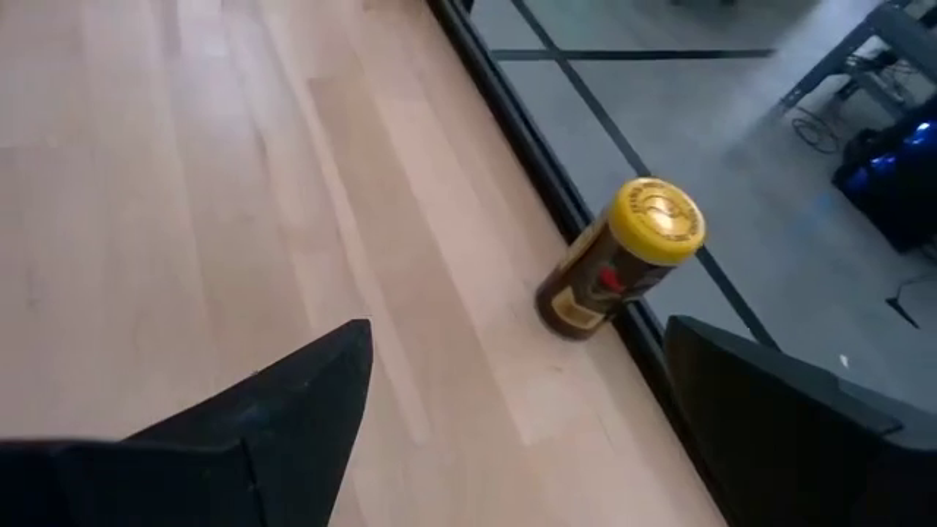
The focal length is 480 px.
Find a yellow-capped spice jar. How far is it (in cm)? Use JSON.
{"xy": [646, 234], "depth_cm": 23.0}
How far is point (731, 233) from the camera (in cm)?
181.3
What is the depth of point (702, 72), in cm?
242.8
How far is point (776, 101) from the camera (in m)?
2.52
